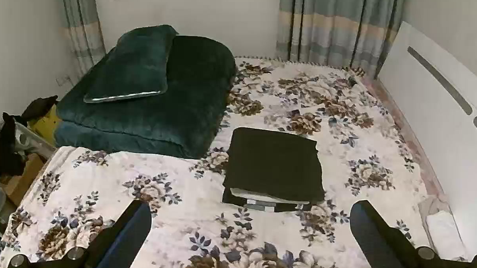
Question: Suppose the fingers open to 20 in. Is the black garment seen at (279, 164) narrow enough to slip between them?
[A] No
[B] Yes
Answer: B

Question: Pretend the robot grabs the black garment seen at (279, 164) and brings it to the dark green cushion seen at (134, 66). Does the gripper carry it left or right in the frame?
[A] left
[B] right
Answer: A

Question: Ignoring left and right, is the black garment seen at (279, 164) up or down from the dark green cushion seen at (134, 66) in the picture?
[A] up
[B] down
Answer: B

